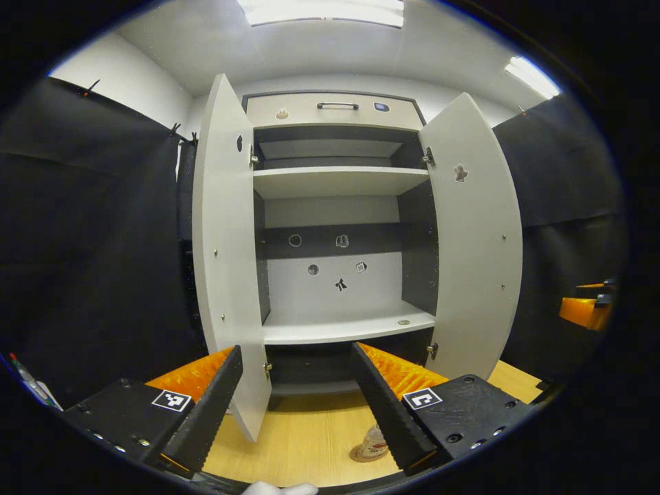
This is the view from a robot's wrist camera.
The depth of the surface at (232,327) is 0.273 m.
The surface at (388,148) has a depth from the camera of 0.655 m.
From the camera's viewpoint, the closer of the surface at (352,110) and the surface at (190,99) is the surface at (352,110).
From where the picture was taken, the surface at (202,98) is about 1.290 m away.
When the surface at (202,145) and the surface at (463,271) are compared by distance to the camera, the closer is the surface at (202,145).
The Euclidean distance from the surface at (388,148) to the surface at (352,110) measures 0.220 m.
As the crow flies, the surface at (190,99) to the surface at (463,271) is 2.321 m.
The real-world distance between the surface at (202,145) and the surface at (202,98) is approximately 1.984 m.
